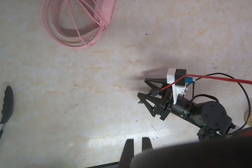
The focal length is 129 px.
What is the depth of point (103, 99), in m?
0.428
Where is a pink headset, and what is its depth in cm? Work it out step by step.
Position in the image: (77, 10)
Edges: (40, 13), (116, 2)
Apparent size = √((116 − 40)² + (13 − 2)²) = 77 px
Actual size ≈ 23.8 cm
Depth = focal length × actual size ÷ apparent size = 129 × 23.8 ÷ 77 = 39.9 cm
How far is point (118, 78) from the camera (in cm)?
44.4
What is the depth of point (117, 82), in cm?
44.2
